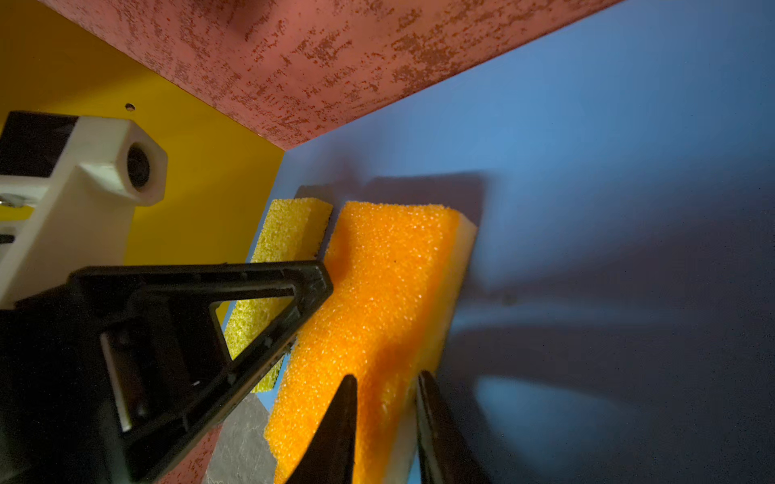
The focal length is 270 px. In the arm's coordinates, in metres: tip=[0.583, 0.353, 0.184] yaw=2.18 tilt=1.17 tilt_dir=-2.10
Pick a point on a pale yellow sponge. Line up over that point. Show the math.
Pale yellow sponge: pixel (297, 219)
Going straight down, the gripper lands at: (385, 391)
Offset right in the image ≈ -0.082 m
Offset up in the image ≈ 0.104 m
Image right, in the arm's axes = (cos(yaw), sin(yaw)) = (cos(2.18), sin(2.18)) = (-0.572, 0.820)
Image up, in the arm's axes = (-sin(yaw), cos(yaw)) = (-0.820, -0.572)
Move = offset right · image right + offset up · image up = -0.082 · (-0.572, 0.820) + 0.104 · (-0.820, -0.572) = (-0.038, -0.127) m
Target = tip + move = (0.583, 0.353) + (-0.038, -0.127) = (0.545, 0.226) m
Length of the move = √((-0.038)² + (-0.127)²) = 0.133 m
Lined up already (within 0.02 m)? 0.133 ≥ 0.02, so no
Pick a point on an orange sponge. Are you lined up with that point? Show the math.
Orange sponge: pixel (399, 251)
Going straight down, the gripper lands at: (385, 391)
Offset right in the image ≈ 0.009 m
Offset up in the image ≈ 0.048 m
Image right, in the arm's axes = (cos(yaw), sin(yaw)) = (cos(2.18), sin(2.18)) = (-0.572, 0.820)
Image up, in the arm's axes = (-sin(yaw), cos(yaw)) = (-0.820, -0.572)
Move = offset right · image right + offset up · image up = 0.009 · (-0.572, 0.820) + 0.048 · (-0.820, -0.572) = (-0.045, -0.020) m
Target = tip + move = (0.583, 0.353) + (-0.045, -0.020) = (0.538, 0.333) m
Length of the move = √((-0.045)² + (-0.020)²) = 0.049 m
Lined up (within 0.02 m)? 0.049 ≥ 0.02, so no
